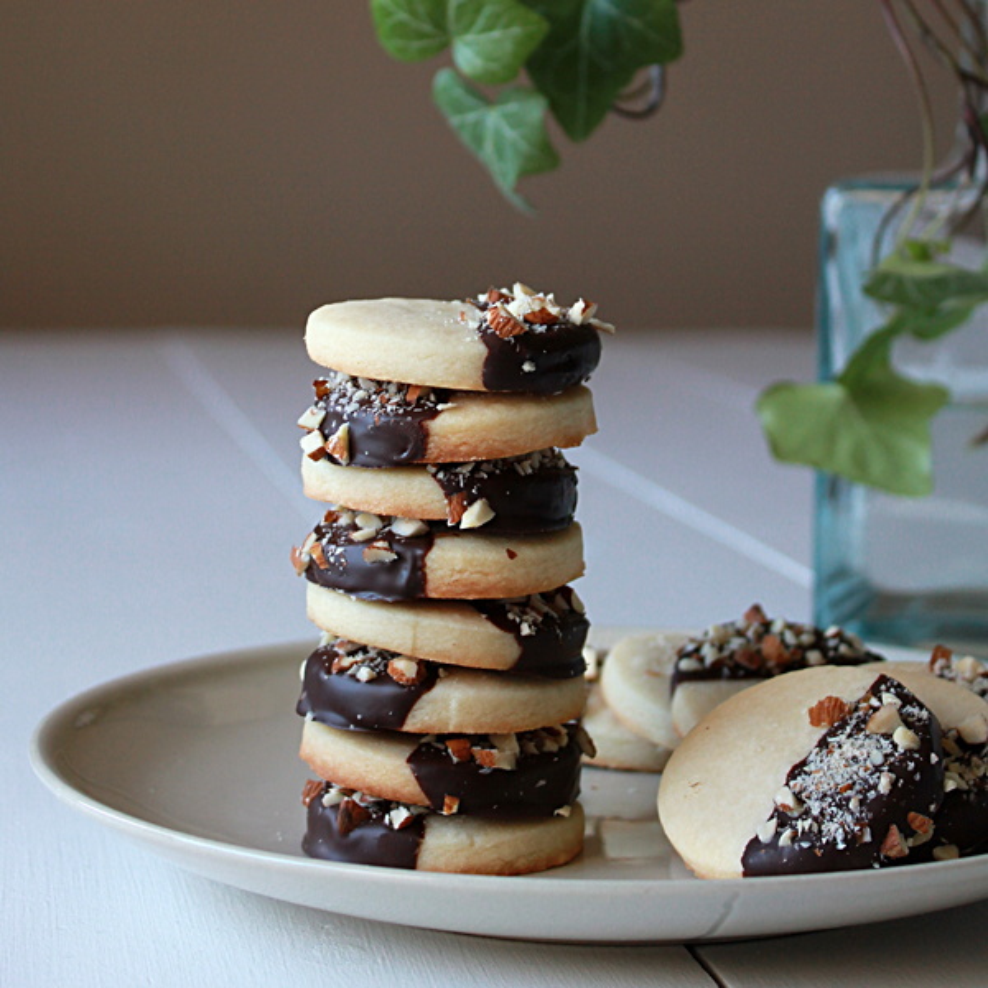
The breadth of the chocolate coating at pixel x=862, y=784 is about 1 inch.
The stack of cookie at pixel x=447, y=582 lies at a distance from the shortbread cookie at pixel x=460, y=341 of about 2 inches.
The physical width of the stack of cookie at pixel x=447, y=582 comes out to 2 inches.
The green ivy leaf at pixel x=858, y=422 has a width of 2 inches.
